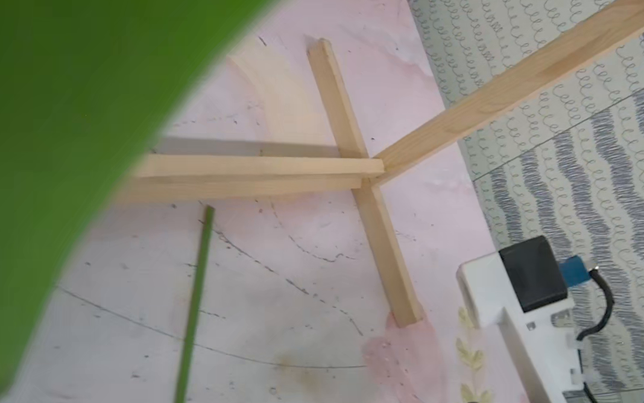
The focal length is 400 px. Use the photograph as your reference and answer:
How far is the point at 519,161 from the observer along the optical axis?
59.1 cm

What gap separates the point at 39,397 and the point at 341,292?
194 mm

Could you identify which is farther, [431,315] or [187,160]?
[431,315]

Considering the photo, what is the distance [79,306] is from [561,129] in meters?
0.577

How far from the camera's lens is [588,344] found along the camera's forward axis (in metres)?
0.518

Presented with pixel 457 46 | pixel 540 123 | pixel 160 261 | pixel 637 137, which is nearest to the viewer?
pixel 160 261

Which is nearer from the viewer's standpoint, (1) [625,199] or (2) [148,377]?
(2) [148,377]

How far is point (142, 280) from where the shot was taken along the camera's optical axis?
0.258 metres

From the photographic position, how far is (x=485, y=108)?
293 millimetres

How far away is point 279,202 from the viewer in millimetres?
339

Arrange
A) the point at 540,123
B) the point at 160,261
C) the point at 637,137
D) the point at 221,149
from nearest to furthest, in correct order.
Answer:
the point at 160,261 < the point at 221,149 < the point at 637,137 < the point at 540,123

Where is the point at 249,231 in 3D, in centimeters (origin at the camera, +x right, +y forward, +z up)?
(-4.8, 31.3, -2.2)

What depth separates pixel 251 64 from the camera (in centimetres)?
37.8

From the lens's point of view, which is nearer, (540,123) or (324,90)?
(324,90)

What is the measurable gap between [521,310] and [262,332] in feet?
0.589

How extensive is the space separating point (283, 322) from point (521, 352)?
17.8cm

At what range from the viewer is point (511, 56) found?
59.4cm

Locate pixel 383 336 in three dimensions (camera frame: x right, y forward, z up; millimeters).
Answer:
(56, 351, -113)

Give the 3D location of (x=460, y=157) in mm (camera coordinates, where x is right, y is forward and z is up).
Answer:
(204, 571, 60)

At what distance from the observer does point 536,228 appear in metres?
0.573

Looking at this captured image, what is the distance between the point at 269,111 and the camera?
14.55 inches

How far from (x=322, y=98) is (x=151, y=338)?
0.258 m

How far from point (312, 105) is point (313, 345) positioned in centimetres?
21.2
